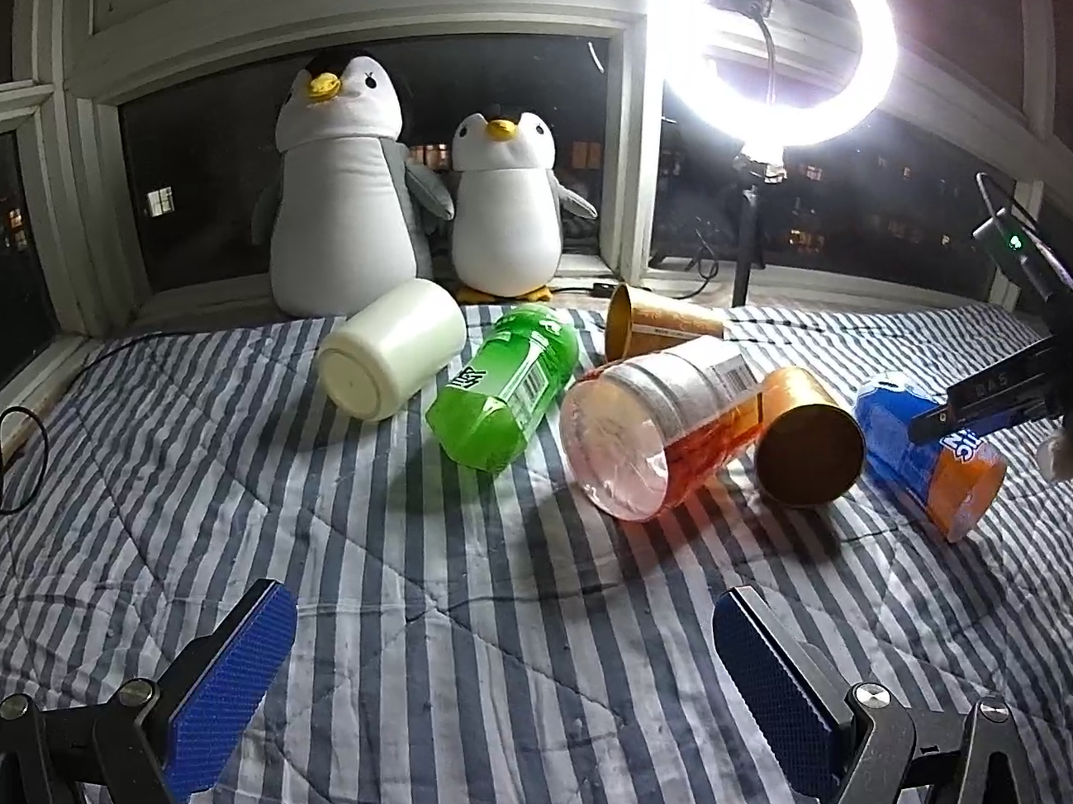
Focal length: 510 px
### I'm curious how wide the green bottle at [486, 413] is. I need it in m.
0.055 metres

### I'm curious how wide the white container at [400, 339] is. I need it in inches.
2.7 inches

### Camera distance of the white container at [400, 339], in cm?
33.2 centimetres

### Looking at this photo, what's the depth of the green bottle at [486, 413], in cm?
28.5 centimetres

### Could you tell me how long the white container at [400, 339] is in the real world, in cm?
11.6 centimetres

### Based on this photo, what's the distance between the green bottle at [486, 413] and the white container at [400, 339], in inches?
3.6 inches

